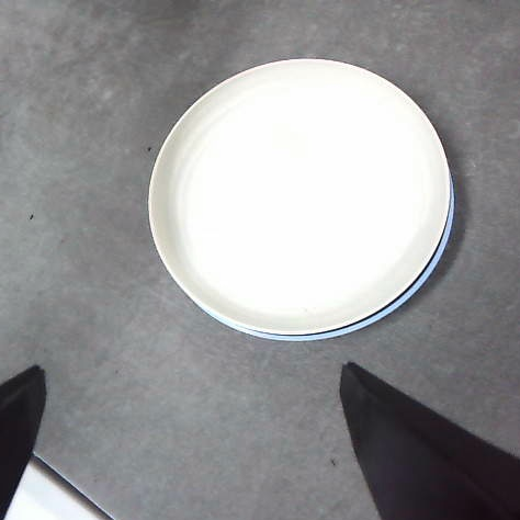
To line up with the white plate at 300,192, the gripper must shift right.
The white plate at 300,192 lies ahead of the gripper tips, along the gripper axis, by 259 mm.
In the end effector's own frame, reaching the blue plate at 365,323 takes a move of 109 mm to the right, 78 mm down and 174 mm forward.
